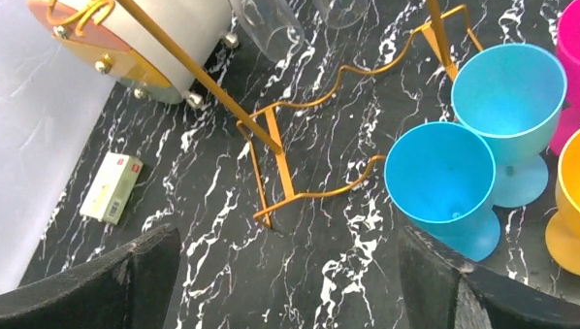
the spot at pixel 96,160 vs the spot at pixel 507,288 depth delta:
28.1in.
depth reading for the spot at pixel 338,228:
20.2in.
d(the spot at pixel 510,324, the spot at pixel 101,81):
36.7in.
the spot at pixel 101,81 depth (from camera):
34.4in.
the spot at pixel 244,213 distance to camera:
23.2in.
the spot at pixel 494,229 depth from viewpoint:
16.9in.
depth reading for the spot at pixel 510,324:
2.6in.
